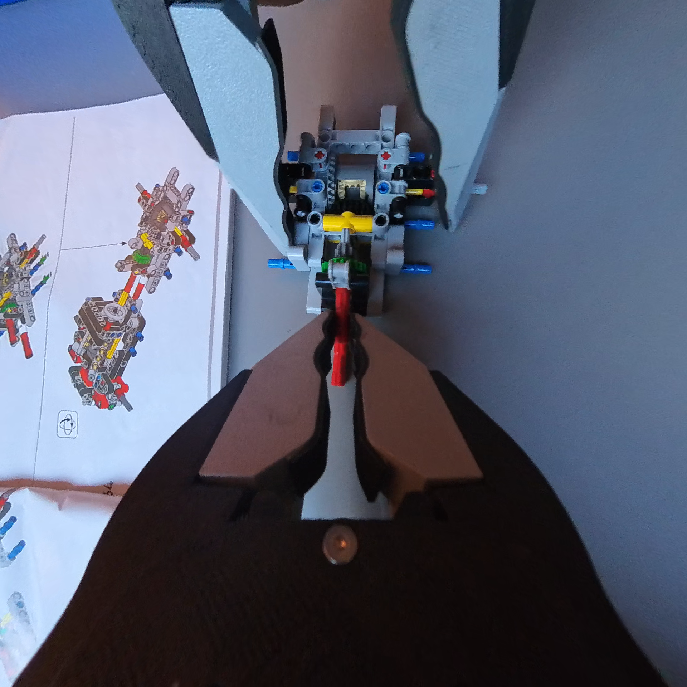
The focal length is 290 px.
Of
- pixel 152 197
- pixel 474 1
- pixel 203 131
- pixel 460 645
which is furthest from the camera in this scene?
pixel 152 197

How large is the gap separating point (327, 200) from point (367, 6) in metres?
0.143

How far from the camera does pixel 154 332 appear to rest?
175 mm

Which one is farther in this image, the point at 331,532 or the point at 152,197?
the point at 152,197

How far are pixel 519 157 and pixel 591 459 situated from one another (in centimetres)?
15.6

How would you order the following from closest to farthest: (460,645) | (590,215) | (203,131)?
(460,645), (203,131), (590,215)

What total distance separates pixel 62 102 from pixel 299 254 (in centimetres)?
24.1

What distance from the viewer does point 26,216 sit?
0.203m

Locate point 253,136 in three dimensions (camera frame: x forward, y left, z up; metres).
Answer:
(0.102, 0.032, 0.073)

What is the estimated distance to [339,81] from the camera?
177mm

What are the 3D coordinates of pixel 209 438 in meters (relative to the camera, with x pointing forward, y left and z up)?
(0.073, 0.034, -0.024)

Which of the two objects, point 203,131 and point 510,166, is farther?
point 510,166

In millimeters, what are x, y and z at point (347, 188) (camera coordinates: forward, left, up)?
(148, -2, 79)

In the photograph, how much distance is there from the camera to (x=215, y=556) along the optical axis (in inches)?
1.90

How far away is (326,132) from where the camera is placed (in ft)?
0.489

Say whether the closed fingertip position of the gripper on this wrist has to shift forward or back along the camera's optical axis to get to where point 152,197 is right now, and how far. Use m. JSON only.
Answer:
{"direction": "forward", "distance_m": 0.036}

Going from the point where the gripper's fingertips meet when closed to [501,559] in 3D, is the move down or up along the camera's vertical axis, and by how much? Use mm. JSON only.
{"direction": "down", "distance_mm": 51}

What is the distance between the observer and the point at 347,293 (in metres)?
0.134

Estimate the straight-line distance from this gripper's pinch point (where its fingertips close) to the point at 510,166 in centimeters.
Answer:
12.0

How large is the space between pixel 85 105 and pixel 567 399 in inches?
14.31

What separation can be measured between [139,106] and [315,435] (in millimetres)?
262

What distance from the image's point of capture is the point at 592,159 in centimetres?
14.7

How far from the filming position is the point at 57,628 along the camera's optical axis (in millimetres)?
44

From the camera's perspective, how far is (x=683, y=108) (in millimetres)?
143

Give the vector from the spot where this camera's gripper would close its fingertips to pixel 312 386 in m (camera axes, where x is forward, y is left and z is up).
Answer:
(-0.063, 0.009, -0.028)

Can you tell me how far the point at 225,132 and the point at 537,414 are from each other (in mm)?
177

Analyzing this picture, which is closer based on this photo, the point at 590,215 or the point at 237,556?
the point at 237,556
